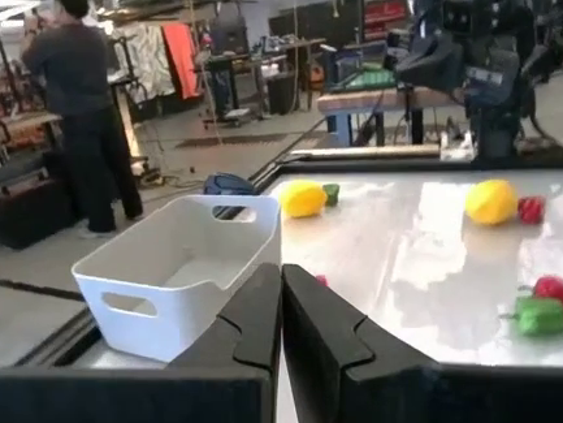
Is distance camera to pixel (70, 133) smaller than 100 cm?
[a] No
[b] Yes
[a]
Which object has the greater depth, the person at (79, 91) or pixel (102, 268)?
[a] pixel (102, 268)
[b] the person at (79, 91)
[b]
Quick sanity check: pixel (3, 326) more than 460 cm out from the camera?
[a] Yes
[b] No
[b]
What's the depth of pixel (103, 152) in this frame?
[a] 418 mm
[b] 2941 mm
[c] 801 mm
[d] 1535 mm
[b]
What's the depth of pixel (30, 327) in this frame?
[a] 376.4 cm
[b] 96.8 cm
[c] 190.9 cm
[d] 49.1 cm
[c]
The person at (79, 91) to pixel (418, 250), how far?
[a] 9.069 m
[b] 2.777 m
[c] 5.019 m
[b]
